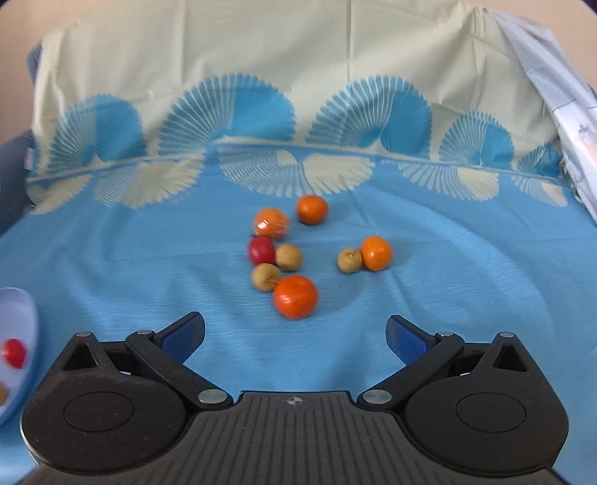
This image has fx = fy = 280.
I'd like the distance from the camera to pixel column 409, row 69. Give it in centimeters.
Around 41.9 cm.
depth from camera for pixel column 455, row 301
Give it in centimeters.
The camera is 24.1 cm from pixel column 455, row 301.
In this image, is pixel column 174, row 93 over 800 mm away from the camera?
no
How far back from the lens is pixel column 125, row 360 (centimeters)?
Approximately 7.5 cm.
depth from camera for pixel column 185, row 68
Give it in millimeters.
Depth: 408 mm.
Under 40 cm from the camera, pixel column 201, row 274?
yes
